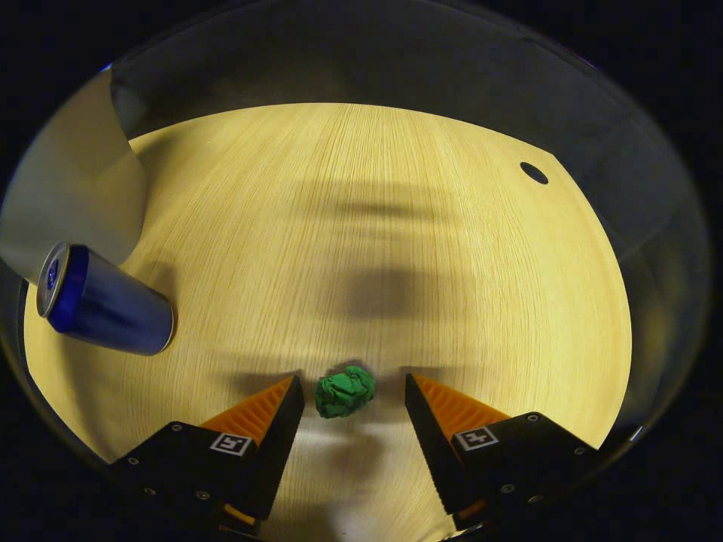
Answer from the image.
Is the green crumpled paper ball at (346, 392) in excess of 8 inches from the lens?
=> No.
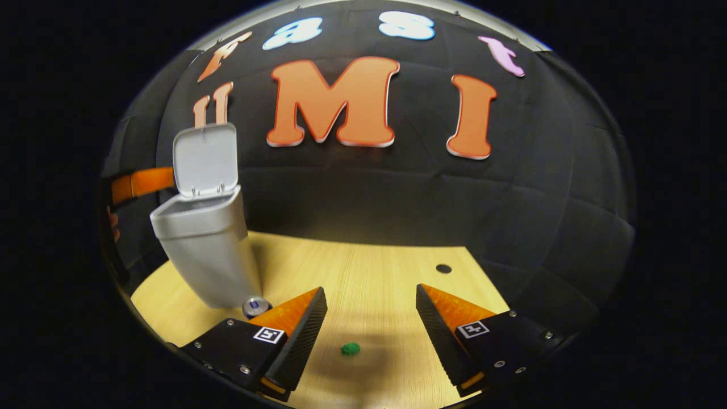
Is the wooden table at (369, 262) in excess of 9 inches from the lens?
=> Yes.
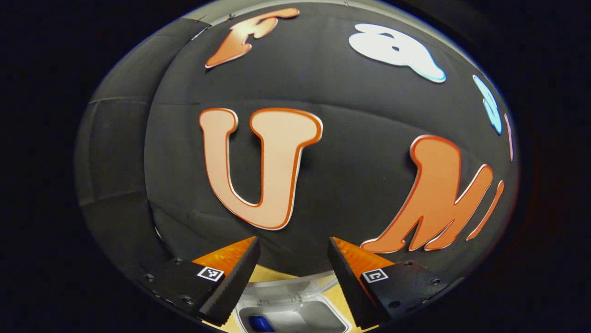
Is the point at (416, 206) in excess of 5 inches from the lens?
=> Yes.
